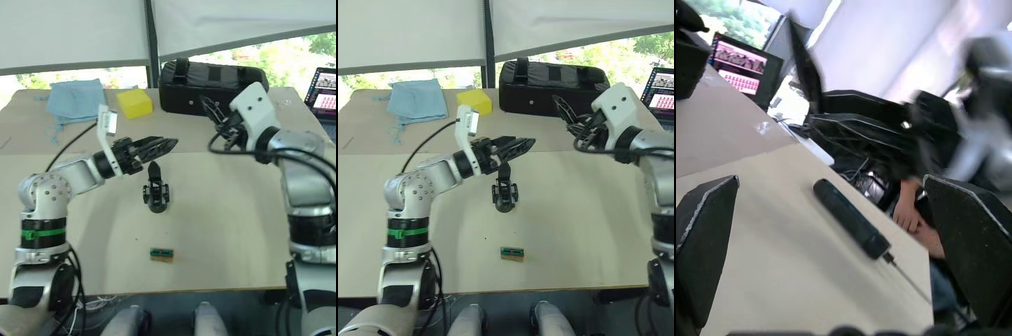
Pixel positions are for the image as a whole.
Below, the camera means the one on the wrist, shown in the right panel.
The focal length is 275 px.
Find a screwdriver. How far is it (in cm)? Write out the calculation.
Location: (849, 218)
Edges: (818, 180), (884, 255)
Apparent size = √((884 − 818)² + (255 − 180)²) = 100 px
Physical size ≈ 16.4 cm
Depth = focal length × physical size / apparent size = 275 × 16.4 / 100 = 45.1 cm
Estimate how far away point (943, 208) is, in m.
0.09
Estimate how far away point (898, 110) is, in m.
0.20
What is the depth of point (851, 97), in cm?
20.3
